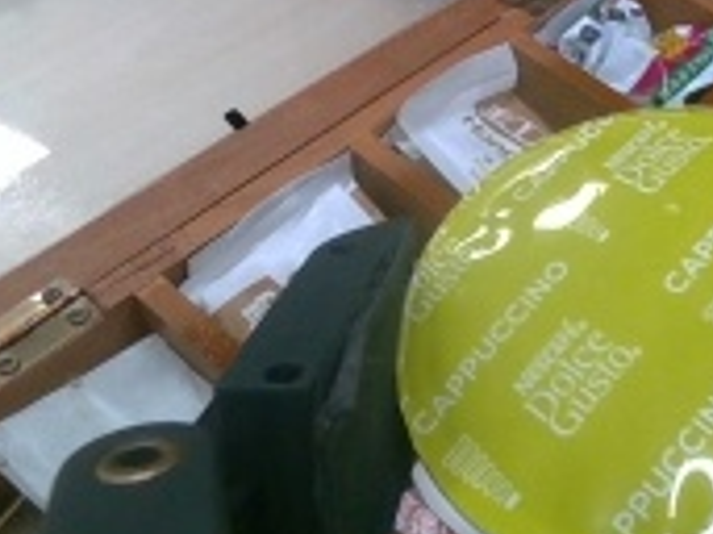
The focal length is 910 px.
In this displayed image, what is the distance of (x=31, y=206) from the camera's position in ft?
0.87

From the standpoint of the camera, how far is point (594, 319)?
0.279 ft

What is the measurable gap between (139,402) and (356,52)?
15.3 cm

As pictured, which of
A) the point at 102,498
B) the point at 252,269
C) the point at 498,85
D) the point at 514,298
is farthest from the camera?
the point at 498,85

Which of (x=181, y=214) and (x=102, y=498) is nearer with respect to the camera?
(x=102, y=498)

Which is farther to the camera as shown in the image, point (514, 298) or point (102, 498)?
point (514, 298)

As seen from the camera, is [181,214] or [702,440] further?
[181,214]

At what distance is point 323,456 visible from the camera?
0.07 metres

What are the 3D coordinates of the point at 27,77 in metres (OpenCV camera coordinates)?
(-0.100, -0.060, 0.308)

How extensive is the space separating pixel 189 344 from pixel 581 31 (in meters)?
0.15

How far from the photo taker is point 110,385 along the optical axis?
20.6 cm

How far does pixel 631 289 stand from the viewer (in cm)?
8.5

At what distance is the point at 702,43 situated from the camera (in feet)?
0.89

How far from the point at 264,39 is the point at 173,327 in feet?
0.49

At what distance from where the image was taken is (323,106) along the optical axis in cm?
24.9

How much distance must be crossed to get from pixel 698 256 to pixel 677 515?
0.082 ft

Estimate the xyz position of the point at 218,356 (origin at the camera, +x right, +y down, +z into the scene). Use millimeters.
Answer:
(-27, 18, 200)

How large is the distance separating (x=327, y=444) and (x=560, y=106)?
0.666ft

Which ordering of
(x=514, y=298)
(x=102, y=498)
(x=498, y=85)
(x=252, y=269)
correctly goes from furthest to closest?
(x=498, y=85), (x=252, y=269), (x=514, y=298), (x=102, y=498)

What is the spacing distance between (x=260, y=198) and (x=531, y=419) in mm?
151

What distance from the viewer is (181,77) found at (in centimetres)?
31.2

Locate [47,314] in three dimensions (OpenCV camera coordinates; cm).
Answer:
(-6.3, 1.0, 20.8)

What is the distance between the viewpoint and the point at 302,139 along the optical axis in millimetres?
239
